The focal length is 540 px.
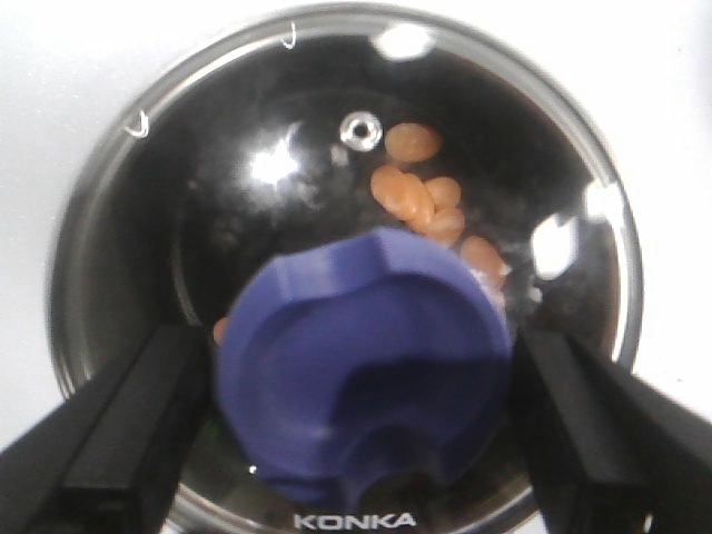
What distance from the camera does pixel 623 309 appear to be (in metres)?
0.24

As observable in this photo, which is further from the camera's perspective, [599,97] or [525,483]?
[599,97]

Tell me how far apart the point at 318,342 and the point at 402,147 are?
152mm

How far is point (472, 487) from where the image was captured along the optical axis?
0.17m

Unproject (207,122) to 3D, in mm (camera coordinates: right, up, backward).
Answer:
(-51, 41, -186)

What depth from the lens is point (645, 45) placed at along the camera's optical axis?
24.3cm

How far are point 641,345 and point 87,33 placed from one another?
284 millimetres

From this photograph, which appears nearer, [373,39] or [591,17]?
[373,39]

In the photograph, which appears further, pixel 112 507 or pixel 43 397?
pixel 43 397

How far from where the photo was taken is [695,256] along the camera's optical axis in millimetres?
257

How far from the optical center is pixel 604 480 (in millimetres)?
75

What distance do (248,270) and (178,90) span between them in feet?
0.34

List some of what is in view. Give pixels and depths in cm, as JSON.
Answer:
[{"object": "ham", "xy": [428, 205], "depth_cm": 23.8}]

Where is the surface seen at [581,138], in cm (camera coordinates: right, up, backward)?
(8.3, 3.8, -20.2)

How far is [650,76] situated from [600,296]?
0.10 metres

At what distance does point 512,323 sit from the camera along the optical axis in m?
0.24

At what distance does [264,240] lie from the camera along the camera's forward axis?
24.1 centimetres

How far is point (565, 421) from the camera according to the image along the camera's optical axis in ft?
0.28
